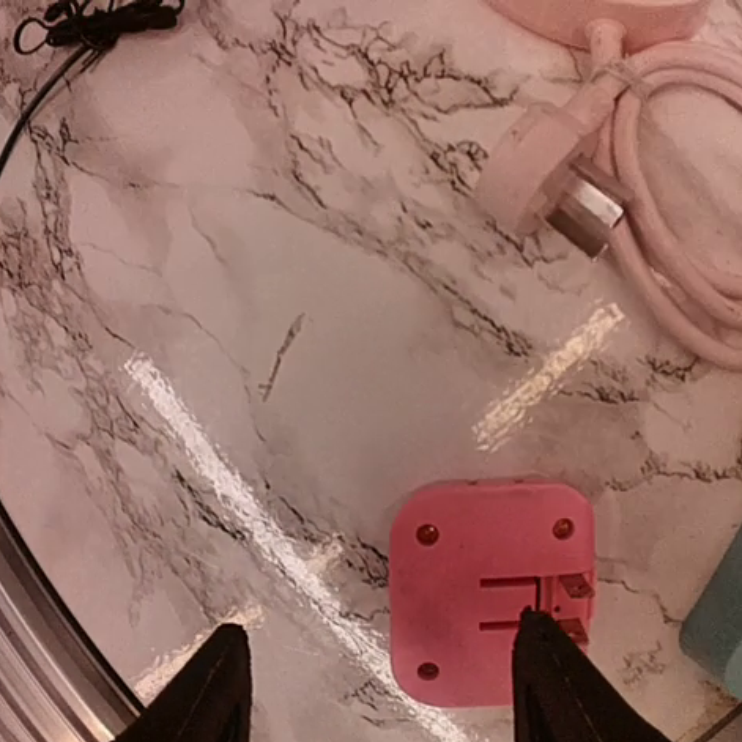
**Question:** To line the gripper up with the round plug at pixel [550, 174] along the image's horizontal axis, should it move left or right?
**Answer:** Right.

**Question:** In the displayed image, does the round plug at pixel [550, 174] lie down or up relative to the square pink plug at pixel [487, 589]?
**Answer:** Up.

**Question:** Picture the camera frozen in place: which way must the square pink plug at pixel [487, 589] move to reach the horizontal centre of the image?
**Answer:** Left.

